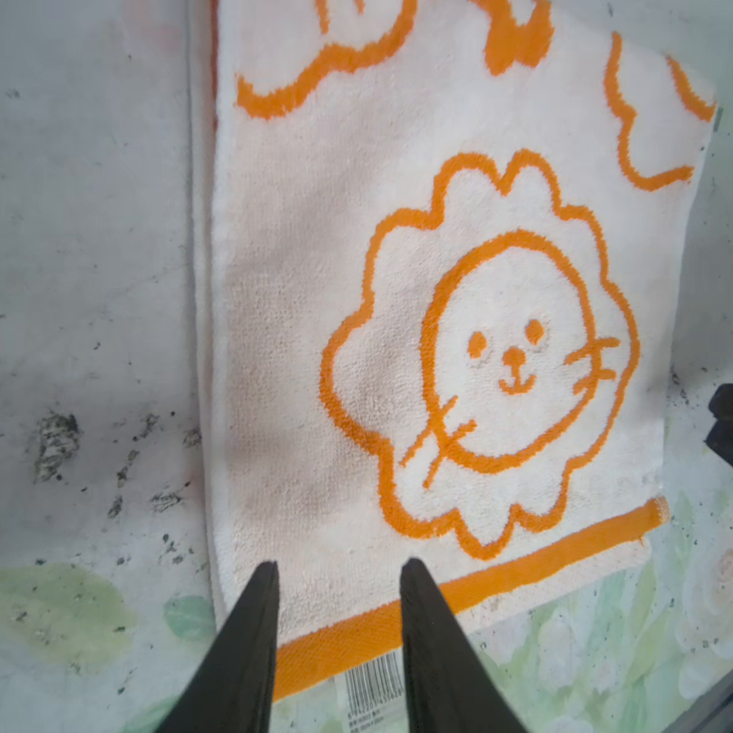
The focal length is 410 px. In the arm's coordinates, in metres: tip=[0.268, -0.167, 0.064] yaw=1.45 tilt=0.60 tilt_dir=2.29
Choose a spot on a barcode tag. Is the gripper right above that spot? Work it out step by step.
Barcode tag: pixel (371, 688)
Going straight down, the gripper lands at: (277, 511)
Gap right in the image ≈ 0.041 m
Gap up in the image ≈ -0.079 m
Image right, in the arm's axes = (cos(yaw), sin(yaw)) = (cos(1.45), sin(1.45)) = (0.121, 0.993)
Image up, in the arm's axes = (-sin(yaw), cos(yaw)) = (-0.993, 0.121)
Move = gap right * image right + gap up * image up = 0.041 * (0.121, 0.993) + (-0.079) * (-0.993, 0.121) = (0.083, 0.031) m
Goal = tip + move = (0.268, -0.167) + (0.083, 0.031) = (0.351, -0.136) m
Distance to move = sqrt(0.083^2 + 0.031^2) = 0.089 m
Lined up (within 0.02 m)? 0.089 >= 0.02, so no
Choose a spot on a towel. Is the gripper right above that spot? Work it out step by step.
Towel: pixel (460, 154)
Going straight down, the gripper lands at: (277, 511)
Gap right in the image ≈ 0.071 m
Gap up in the image ≈ 0.119 m
Image right, in the arm's axes = (cos(yaw), sin(yaw)) = (cos(1.45), sin(1.45)) = (0.121, 0.993)
Image up, in the arm's axes = (-sin(yaw), cos(yaw)) = (-0.993, 0.121)
Move = gap right * image right + gap up * image up = 0.071 * (0.121, 0.993) + 0.119 * (-0.993, 0.121) = (-0.110, 0.085) m
Goal = tip + move = (0.268, -0.167) + (-0.110, 0.085) = (0.158, -0.082) m
Distance to move = sqrt((-0.110)^2 + 0.085^2) = 0.139 m
Lined up (within 0.02 m)? 0.139 >= 0.02, so no
